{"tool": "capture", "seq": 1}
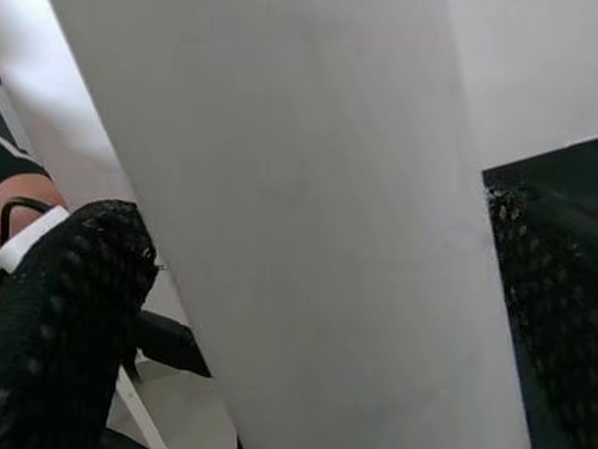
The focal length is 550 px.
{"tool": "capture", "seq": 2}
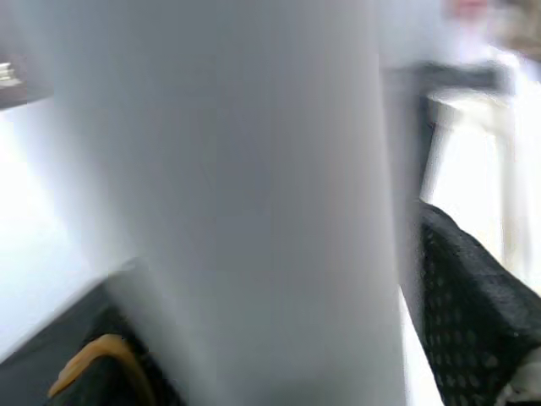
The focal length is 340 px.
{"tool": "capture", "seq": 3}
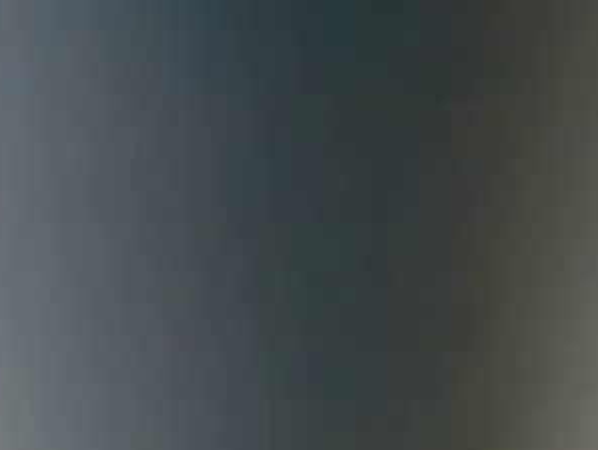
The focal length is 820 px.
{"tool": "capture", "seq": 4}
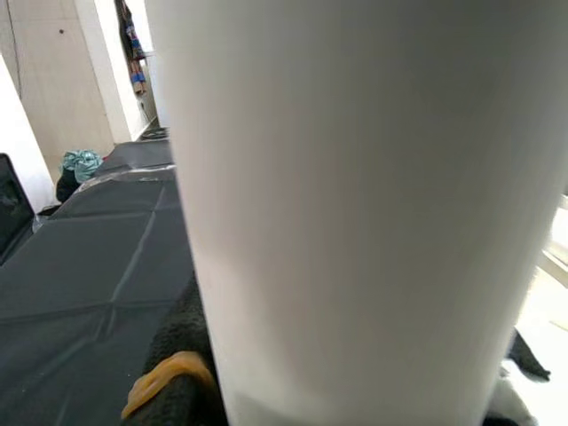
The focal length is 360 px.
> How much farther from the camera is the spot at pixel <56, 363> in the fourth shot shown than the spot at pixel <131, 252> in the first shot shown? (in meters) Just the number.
0.189
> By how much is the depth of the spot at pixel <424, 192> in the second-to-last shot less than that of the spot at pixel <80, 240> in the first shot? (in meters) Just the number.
0.025
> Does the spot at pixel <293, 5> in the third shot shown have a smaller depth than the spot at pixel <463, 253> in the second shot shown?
Yep.
